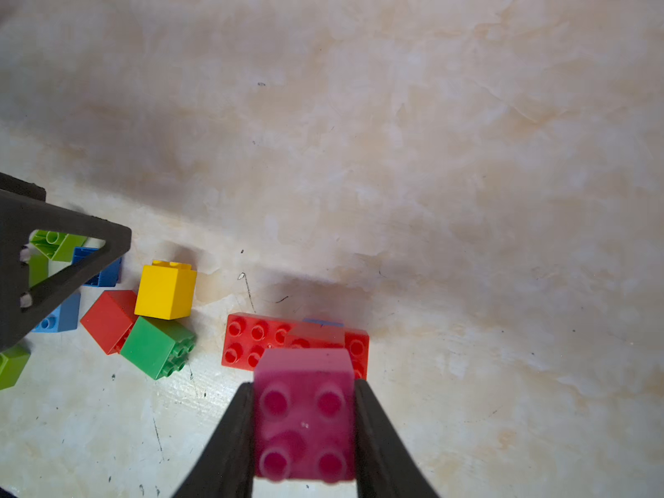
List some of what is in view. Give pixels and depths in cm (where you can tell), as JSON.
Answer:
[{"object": "long red brick", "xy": [248, 340], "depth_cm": 18.3}, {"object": "blue brick", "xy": [322, 322]}, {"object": "pink brick", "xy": [303, 423], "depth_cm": 8.5}]

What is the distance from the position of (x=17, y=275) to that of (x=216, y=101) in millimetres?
224

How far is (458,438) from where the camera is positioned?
22.9 cm

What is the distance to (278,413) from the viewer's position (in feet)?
0.28

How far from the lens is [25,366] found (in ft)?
0.79

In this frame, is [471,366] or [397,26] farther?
[397,26]

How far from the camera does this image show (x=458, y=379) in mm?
234

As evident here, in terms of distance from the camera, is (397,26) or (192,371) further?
(397,26)

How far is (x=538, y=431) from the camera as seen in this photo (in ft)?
0.75

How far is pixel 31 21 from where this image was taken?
29.2 cm

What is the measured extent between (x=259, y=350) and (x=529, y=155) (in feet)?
0.88

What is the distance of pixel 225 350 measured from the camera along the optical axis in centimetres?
18.0

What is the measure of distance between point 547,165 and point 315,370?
0.27m

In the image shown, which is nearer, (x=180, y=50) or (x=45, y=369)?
(x=45, y=369)

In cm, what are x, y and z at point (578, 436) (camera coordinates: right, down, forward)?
(17.8, 12.7, 22.8)

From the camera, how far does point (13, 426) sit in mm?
235

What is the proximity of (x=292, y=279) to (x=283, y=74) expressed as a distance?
0.19m

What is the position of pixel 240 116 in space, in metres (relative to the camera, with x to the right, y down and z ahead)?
(-0.092, -0.124, 0.268)
